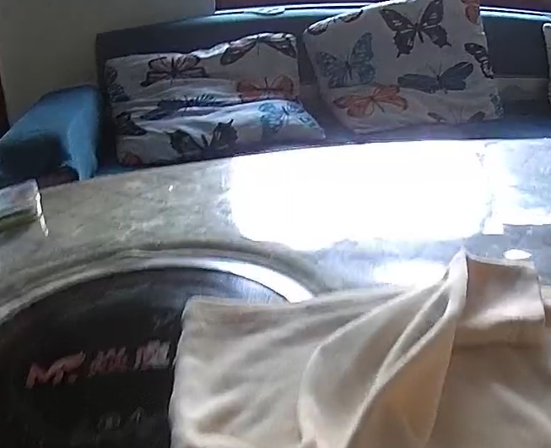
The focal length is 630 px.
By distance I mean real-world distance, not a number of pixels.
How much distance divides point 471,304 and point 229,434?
16.1cm

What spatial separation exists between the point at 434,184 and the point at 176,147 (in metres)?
1.270

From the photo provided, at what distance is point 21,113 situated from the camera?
2141 millimetres

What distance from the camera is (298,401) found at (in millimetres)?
302

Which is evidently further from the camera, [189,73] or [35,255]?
[189,73]

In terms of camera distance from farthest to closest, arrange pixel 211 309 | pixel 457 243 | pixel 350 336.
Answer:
pixel 457 243 → pixel 211 309 → pixel 350 336

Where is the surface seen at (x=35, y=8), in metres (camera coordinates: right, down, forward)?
(-0.840, -0.803, 2.025)

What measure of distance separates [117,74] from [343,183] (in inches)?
60.86

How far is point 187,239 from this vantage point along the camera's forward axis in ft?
1.630

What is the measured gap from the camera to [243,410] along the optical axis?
30.1cm

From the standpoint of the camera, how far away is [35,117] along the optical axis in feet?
5.313

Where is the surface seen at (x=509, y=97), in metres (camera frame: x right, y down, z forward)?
(0.833, -0.502, 2.181)

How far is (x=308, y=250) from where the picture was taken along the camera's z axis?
0.464 metres

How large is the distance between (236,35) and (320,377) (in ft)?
6.229

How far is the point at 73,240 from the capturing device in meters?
0.523

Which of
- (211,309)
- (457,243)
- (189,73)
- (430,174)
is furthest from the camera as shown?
(189,73)

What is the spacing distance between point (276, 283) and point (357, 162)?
0.258 meters

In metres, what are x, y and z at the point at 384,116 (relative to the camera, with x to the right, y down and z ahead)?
(0.339, -0.357, 1.993)

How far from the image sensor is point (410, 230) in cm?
48.6

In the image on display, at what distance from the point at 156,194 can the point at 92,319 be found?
21.5 centimetres

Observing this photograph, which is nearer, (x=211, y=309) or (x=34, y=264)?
(x=211, y=309)

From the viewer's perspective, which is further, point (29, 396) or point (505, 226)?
point (505, 226)

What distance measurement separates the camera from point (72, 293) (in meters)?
0.440
